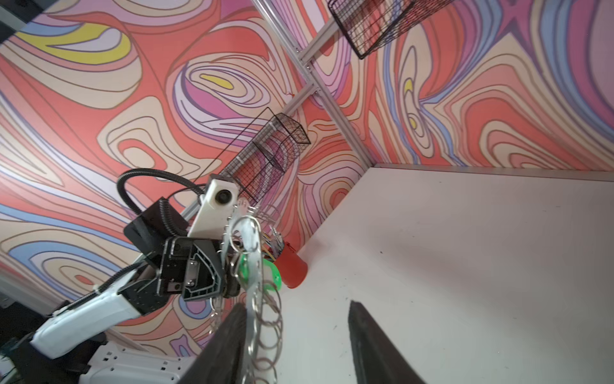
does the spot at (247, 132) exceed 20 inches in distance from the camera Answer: Yep
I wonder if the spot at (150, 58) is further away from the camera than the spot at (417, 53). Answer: Yep
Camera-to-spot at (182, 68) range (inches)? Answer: 25.8 inches
